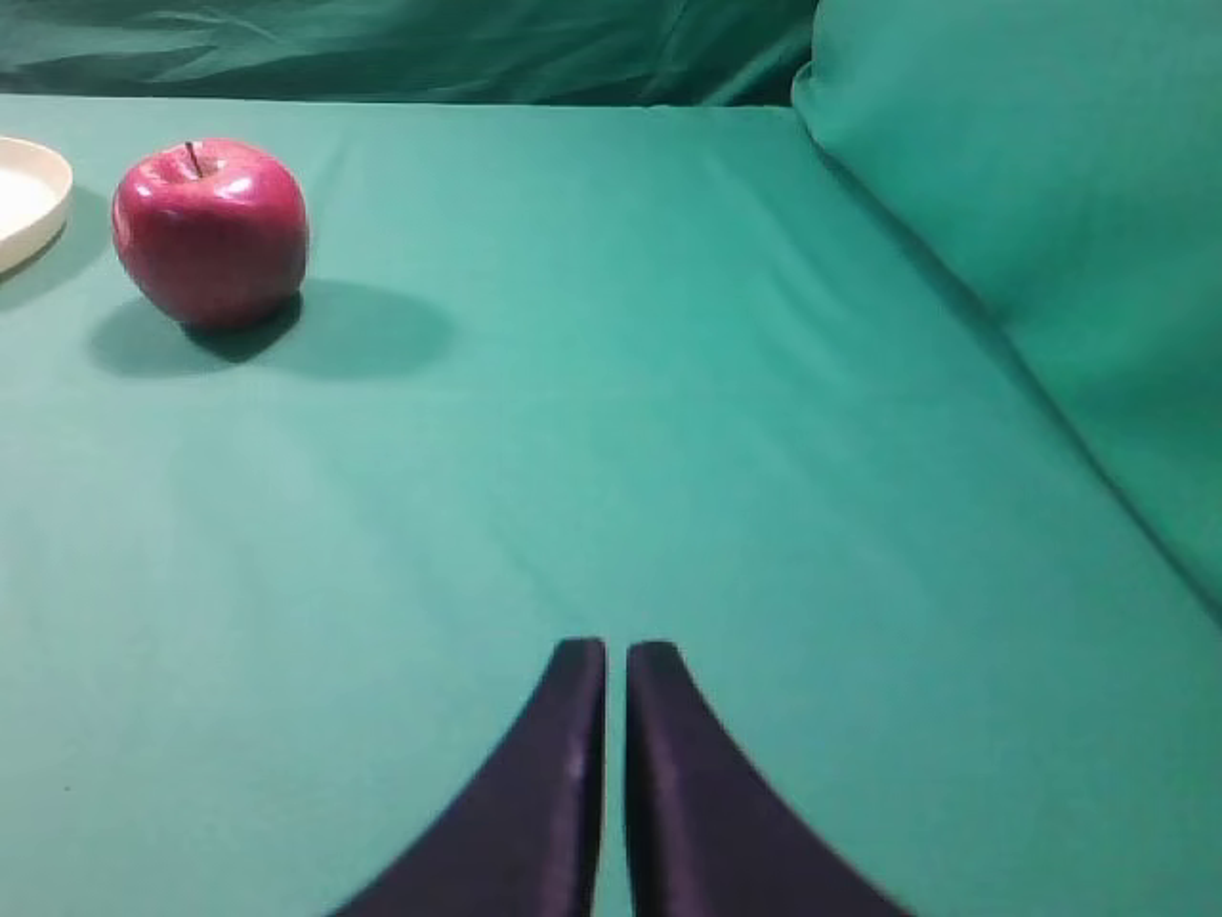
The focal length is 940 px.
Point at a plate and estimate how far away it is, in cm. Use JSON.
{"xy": [35, 176], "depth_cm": 53.1}
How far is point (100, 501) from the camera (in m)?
0.340
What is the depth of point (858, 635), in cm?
30.3
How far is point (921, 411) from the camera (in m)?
0.397
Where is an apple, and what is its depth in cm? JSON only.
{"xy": [210, 224], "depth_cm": 38.4}
